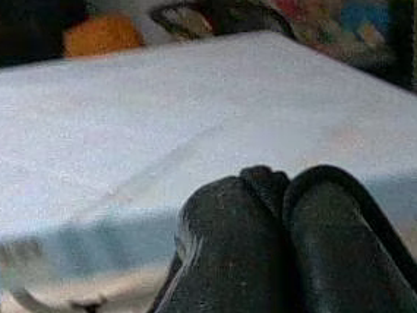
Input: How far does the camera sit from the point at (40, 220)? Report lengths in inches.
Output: Approximately 15.0 in.
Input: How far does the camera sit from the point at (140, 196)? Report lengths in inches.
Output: Approximately 15.7 in.
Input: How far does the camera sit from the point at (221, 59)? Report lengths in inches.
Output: Approximately 34.4 in.
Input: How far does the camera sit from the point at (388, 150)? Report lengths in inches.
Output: Approximately 16.9 in.
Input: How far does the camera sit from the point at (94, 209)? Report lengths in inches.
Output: Approximately 15.2 in.
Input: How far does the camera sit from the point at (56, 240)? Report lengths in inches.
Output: Approximately 13.8 in.
